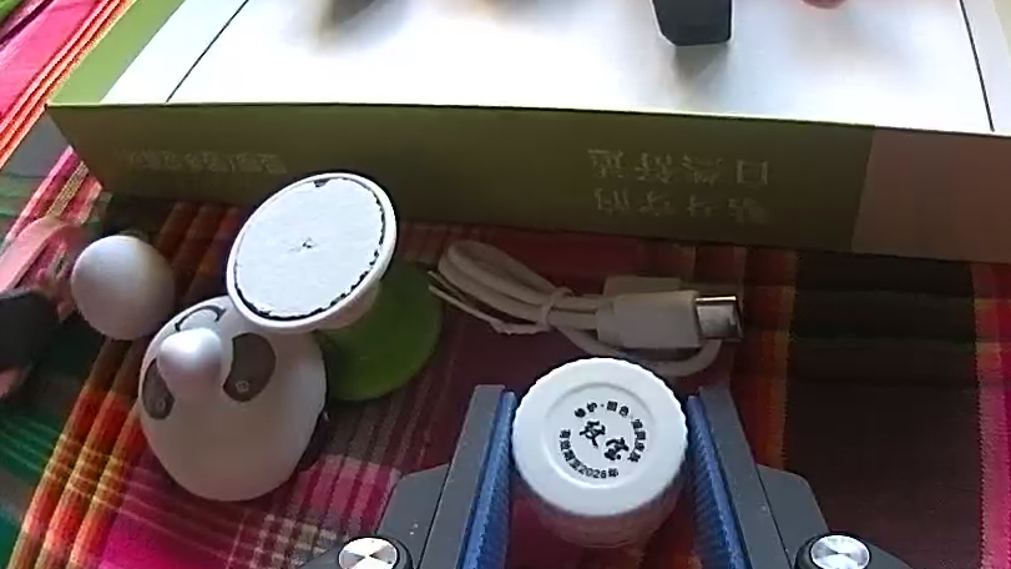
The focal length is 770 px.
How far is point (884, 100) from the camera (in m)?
0.174
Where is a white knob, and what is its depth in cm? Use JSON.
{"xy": [122, 286], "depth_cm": 14.9}
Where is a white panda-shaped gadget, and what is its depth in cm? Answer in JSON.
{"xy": [232, 398], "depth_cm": 12.8}
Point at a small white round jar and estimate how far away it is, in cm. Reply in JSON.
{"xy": [600, 454], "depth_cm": 11.1}
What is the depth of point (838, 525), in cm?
11.6
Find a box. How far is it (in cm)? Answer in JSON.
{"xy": [475, 167], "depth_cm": 14.9}
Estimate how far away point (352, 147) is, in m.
0.152
